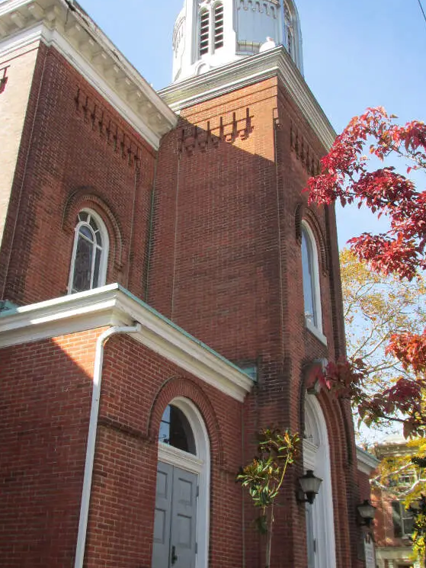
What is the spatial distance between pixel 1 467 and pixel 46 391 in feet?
3.63

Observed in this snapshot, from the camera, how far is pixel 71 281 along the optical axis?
12.8 m

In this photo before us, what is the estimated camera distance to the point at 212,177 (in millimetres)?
15422

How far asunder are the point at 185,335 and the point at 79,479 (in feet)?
9.44

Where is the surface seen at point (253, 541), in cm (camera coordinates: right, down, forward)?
(65, 416, 1123)

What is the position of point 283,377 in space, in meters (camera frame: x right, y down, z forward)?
(1.26, 1.67, 12.39)

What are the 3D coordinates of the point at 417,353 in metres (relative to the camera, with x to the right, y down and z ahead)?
(2.54, 0.86, 8.53)

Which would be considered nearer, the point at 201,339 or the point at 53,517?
the point at 53,517

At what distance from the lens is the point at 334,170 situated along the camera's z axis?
8.36 m

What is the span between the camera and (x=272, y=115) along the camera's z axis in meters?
15.3

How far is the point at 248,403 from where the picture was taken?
12383 mm

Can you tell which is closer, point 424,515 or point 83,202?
point 83,202

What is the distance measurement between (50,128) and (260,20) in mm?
8340

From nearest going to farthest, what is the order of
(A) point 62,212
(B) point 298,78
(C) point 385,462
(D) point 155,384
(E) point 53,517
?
1. (E) point 53,517
2. (D) point 155,384
3. (A) point 62,212
4. (B) point 298,78
5. (C) point 385,462

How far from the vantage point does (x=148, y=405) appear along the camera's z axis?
9470 mm

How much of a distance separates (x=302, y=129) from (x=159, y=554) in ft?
34.7

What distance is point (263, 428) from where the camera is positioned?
12.0 meters

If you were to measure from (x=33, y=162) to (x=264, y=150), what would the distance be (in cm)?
521

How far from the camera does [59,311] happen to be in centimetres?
934

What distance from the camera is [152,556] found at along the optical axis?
9481mm

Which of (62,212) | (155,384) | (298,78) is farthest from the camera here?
(298,78)

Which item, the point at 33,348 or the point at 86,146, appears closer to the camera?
the point at 33,348

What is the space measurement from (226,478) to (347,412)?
478cm
